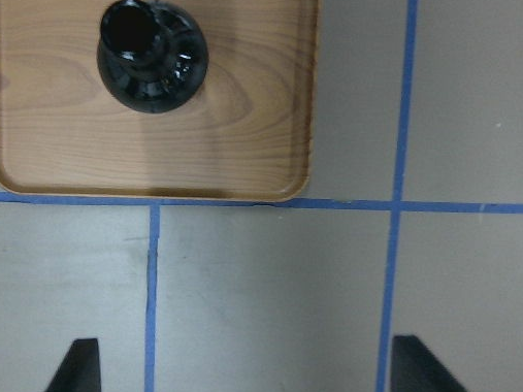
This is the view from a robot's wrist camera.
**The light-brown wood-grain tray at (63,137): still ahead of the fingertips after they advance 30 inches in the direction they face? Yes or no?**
No.

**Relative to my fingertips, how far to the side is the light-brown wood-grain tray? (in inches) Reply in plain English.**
About 5.9 inches left, I think.

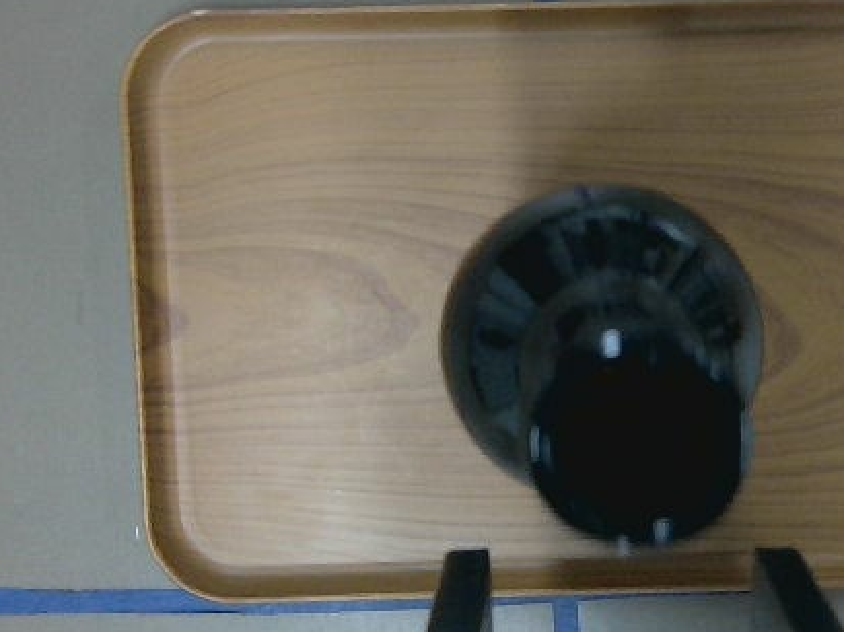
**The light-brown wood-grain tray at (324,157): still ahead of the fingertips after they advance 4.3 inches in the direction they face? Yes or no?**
Yes.

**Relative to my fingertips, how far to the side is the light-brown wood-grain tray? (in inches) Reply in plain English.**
About 3.8 inches left, I think.

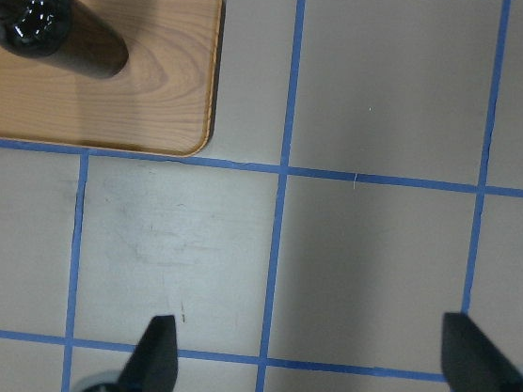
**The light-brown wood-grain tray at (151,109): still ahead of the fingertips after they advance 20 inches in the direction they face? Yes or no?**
No.

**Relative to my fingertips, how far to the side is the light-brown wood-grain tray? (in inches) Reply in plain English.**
About 6.2 inches left, I think.

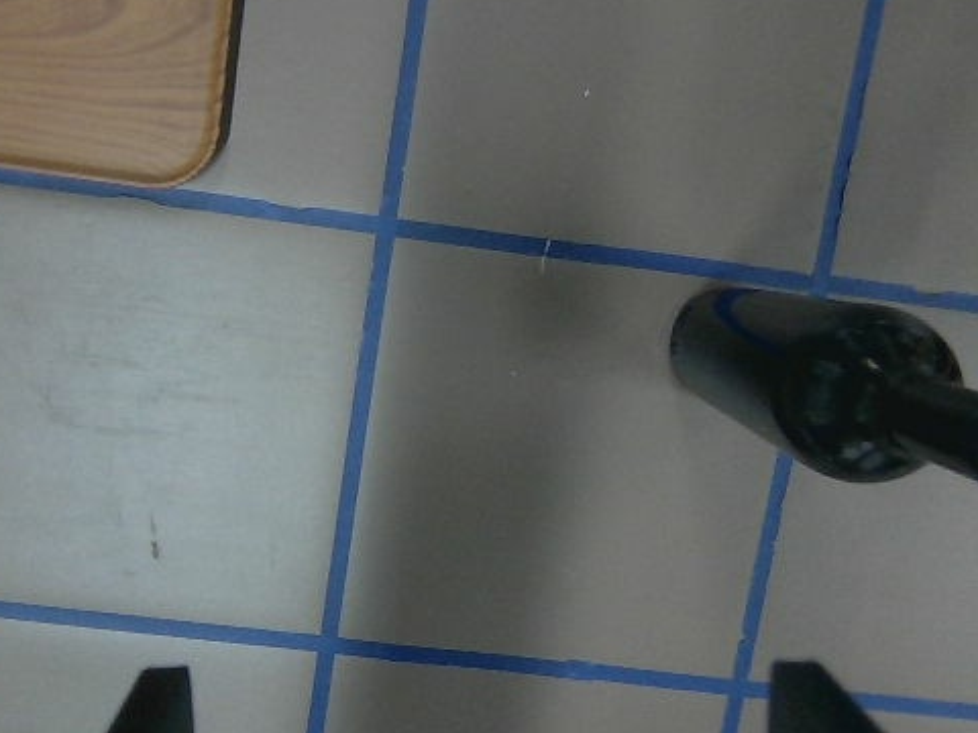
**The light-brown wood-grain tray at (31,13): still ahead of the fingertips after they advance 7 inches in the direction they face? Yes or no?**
Yes.

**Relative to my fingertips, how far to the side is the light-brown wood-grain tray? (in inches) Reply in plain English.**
About 7.9 inches left, I think.

